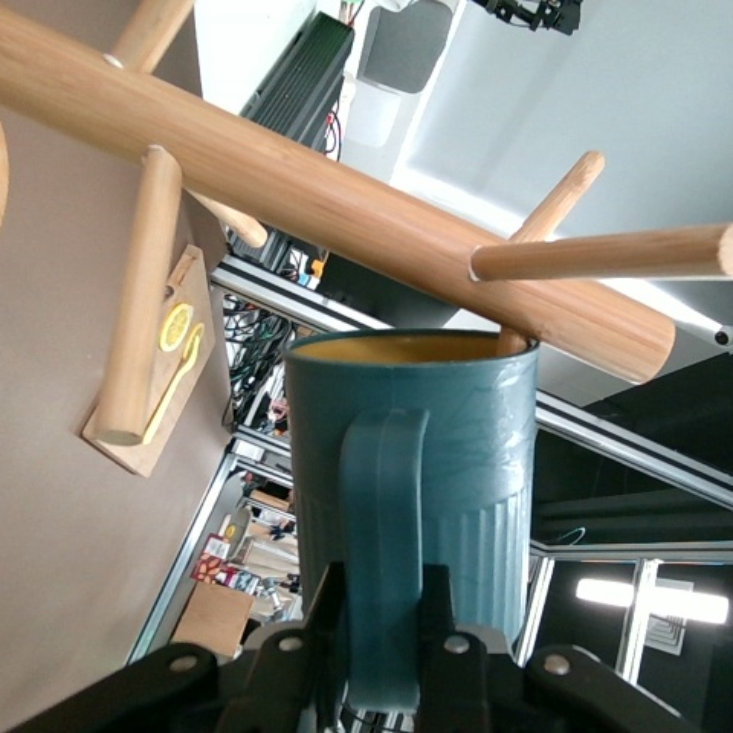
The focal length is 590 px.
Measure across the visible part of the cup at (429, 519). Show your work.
Physical size ≈ 6.3 cm
Edge pixels: (298, 519), (529, 519)
Size in the image = 529 − 298 = 231 px
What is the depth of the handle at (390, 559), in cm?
13.2
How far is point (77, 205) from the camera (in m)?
0.40
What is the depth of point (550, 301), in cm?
17.3
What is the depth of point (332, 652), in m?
0.12
